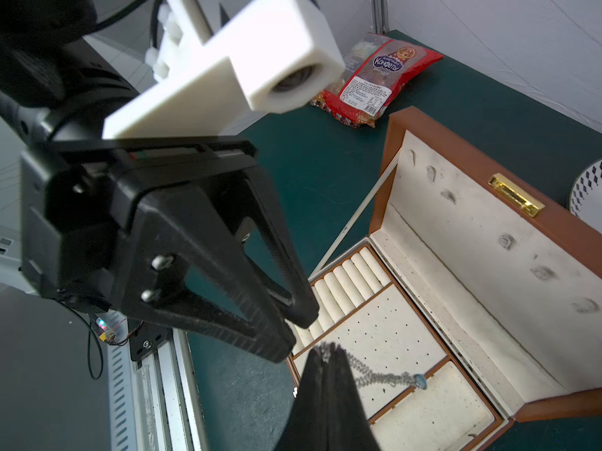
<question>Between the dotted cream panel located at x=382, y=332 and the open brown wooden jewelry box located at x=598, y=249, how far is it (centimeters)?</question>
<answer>20.5 cm</answer>
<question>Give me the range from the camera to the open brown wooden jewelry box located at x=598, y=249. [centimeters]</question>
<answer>13.1 cm</answer>
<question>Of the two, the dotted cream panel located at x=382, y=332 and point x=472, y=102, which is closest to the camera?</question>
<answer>the dotted cream panel located at x=382, y=332</answer>
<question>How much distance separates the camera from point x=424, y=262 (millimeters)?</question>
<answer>293 mm</answer>
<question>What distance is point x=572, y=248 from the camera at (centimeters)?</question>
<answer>13.4 cm</answer>
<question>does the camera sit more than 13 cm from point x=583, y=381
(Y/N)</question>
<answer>Y</answer>
